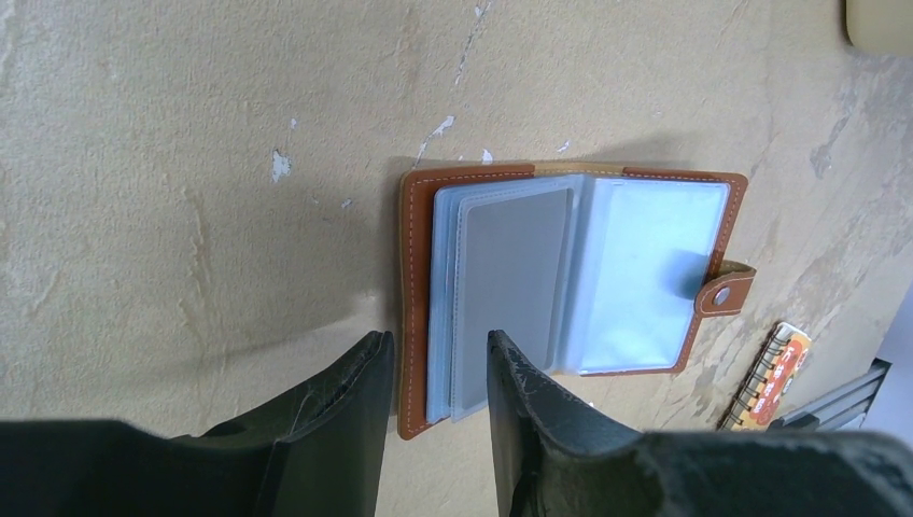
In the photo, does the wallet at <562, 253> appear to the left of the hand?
no

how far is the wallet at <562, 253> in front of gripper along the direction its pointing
Measured along the approach axis, the fingertips are short of the wallet at <562, 253> by 50 mm.

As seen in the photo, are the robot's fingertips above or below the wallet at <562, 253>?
In the photo, the robot's fingertips are below the wallet at <562, 253>.

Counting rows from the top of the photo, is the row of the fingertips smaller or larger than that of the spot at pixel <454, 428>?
The row number is smaller for the fingertips.

